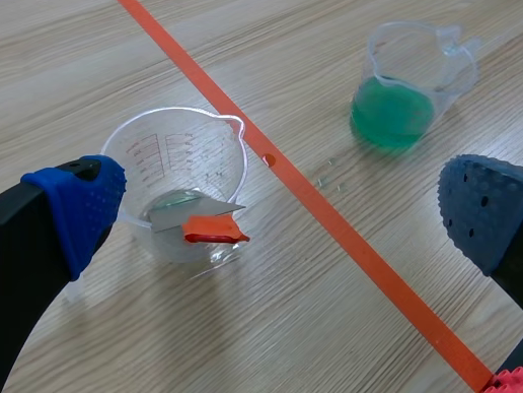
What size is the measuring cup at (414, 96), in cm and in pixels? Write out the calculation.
Physical span ≈ 11.2 cm
Opposite edges: (410, 145), (421, 23)
Span in pixels = √((421 − 410)² + (145 − 23)²) = 122 px
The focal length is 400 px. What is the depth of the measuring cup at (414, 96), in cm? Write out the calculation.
Distance from the camera = focal length × physical span ÷ span in pixels = 400 × 11.2 ÷ 122 = 36.7 cm
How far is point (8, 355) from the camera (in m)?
0.07
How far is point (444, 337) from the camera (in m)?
0.28
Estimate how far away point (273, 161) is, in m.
0.36
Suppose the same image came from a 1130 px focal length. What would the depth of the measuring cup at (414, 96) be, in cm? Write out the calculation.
Distance from the camera = focal length × physical span ÷ span in pixels = 1130 × 11.2 ÷ 122 = 103.7 cm
